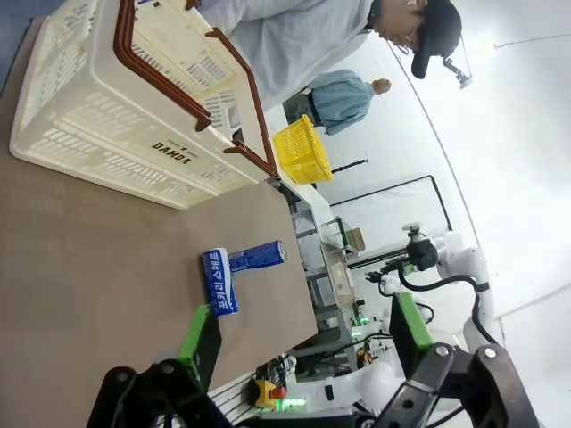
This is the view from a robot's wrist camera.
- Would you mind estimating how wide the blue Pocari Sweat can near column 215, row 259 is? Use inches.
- Close to 1.9 inches.
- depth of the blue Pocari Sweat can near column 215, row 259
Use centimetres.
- The depth is 61.2 centimetres.
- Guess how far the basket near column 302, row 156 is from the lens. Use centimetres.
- 155.8 centimetres, roughly.
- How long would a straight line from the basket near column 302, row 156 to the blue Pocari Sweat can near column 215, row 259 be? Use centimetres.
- The distance is about 104.3 centimetres.
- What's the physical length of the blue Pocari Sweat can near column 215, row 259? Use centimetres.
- It's about 12.6 centimetres long.
